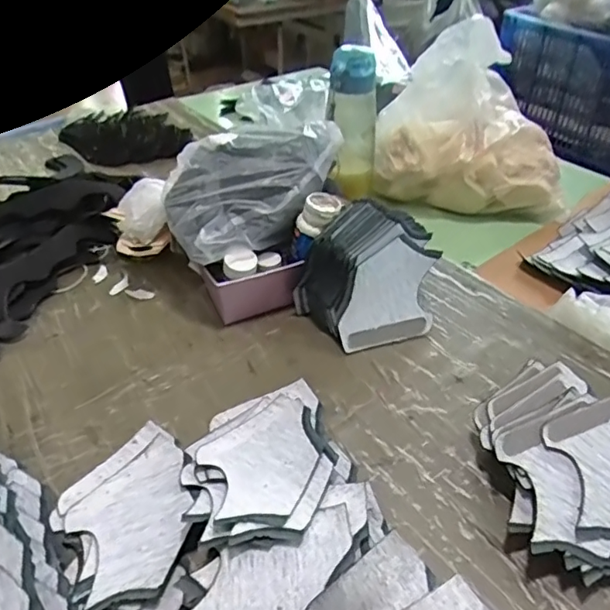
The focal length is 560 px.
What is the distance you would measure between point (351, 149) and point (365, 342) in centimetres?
35.0

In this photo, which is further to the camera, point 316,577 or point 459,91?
point 459,91

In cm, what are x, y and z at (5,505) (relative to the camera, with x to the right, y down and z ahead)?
(-23.0, 15.4, 42.9)

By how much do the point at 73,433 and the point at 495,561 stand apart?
0.38 metres

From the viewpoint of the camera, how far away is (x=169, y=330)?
627mm

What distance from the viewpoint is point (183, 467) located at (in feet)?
1.55

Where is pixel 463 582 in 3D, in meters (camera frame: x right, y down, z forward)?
(0.111, 0.195, 0.392)

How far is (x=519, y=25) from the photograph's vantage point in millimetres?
1514

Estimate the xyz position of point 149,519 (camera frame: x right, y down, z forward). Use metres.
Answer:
(-0.122, 0.169, 0.439)

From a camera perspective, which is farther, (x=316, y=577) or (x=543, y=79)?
(x=543, y=79)

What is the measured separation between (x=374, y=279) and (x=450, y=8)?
4.759ft

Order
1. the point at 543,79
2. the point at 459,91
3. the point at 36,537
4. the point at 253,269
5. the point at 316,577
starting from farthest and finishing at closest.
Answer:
the point at 543,79
the point at 459,91
the point at 253,269
the point at 36,537
the point at 316,577

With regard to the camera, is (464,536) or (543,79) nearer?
(464,536)

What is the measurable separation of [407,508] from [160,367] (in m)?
0.29

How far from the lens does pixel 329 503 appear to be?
42.6cm

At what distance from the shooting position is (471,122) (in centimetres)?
80.6

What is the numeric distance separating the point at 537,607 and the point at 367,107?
0.62 m

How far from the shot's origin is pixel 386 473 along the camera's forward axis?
0.47m

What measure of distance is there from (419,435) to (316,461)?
0.11 metres

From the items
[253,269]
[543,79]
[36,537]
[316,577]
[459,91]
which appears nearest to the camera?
[316,577]

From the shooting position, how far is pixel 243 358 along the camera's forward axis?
0.59 metres

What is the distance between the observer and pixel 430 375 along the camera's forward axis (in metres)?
0.56

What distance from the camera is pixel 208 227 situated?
1.942 feet
